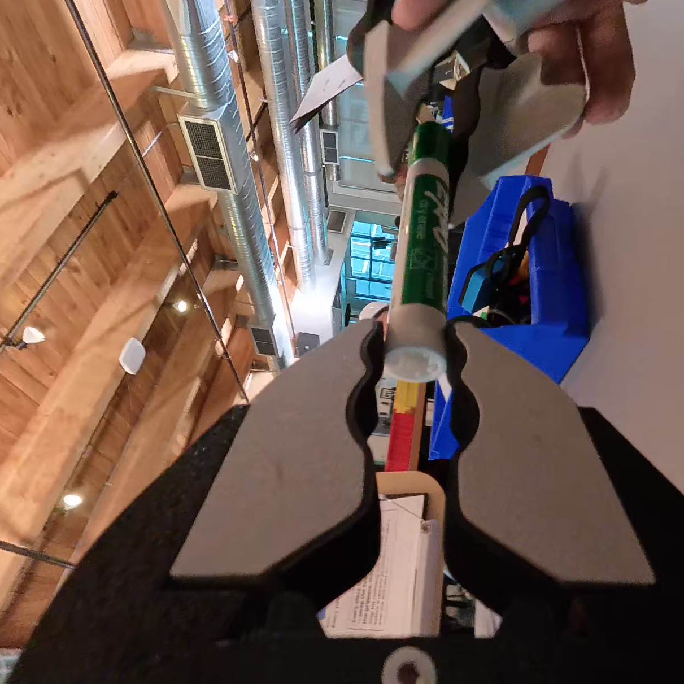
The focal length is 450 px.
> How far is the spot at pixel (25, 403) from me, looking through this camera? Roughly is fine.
I'd estimate 359 centimeters.
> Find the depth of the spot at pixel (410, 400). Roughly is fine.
Approximately 209 centimeters.
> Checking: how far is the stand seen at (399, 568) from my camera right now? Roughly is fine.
I'd estimate 48 centimeters.
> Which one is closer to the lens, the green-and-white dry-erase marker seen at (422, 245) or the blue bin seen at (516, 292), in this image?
It's the green-and-white dry-erase marker.
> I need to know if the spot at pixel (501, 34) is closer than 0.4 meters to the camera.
yep
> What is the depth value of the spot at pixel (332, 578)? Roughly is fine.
The depth is 7 centimeters.
